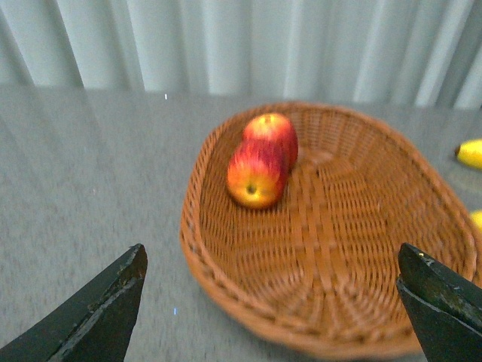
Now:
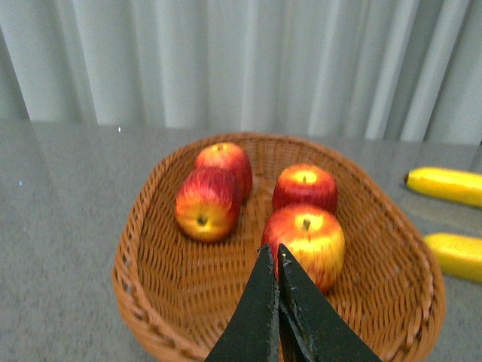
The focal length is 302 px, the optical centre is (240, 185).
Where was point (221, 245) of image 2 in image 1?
[269, 212]
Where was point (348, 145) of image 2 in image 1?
[395, 114]
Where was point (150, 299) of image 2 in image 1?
[213, 259]
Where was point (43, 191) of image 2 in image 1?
[105, 158]
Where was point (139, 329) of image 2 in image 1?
[207, 284]
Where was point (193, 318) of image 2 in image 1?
[246, 276]
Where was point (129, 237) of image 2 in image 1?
[190, 204]
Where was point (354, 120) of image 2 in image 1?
[404, 86]
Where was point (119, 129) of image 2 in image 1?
[165, 96]
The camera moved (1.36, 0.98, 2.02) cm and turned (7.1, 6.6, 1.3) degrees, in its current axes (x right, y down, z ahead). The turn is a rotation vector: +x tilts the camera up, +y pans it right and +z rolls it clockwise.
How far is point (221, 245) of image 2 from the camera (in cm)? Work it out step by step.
Match in image 1: (269, 212)
Lens distortion: small
Corrected for the turn = (269, 212) rotated by (-7.1, -6.6, -1.3) degrees = (235, 250)
Disparity in x = 235 − 221 = 14 px
Pixels from centre = 235 − 240 = -5 px
Depth = (focal length × move right − pixels from centre × move ahead) ÷ disparity = (302 × 1.36 − (-5) × 2.02) ÷ 14 = (410.72 − (-10.1)) ÷ 14 = 420.82 ÷ 14 = 30.1 cm
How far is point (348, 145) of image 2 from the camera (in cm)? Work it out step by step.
Match in image 1: (395, 114)
Lens distortion: small
Corrected for the turn = (395, 114) rotated by (-7.1, -6.6, -1.3) degrees = (350, 152)
Disparity in y = 152 − 145 = 7 px, too small to triangulate
Depth ≈ 58.5 cm
